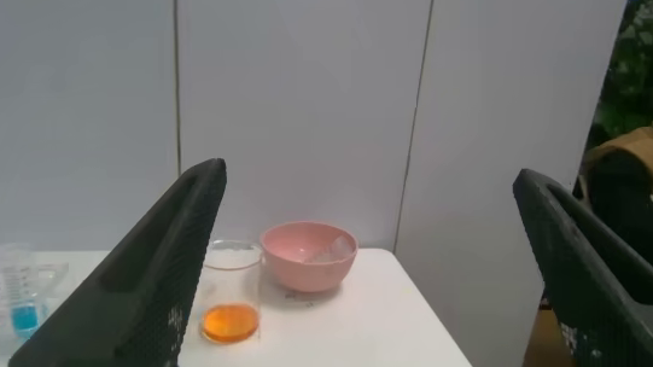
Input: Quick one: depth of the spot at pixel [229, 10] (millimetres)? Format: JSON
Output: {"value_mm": 594}
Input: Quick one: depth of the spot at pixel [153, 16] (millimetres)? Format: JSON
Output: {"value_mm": 581}
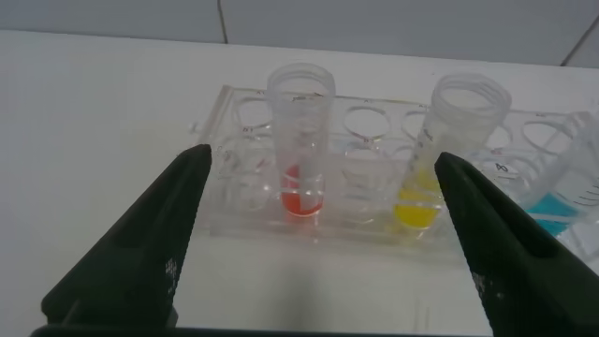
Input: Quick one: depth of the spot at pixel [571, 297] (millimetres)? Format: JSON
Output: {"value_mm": 65}
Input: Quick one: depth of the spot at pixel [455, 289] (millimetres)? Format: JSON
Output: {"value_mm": 198}
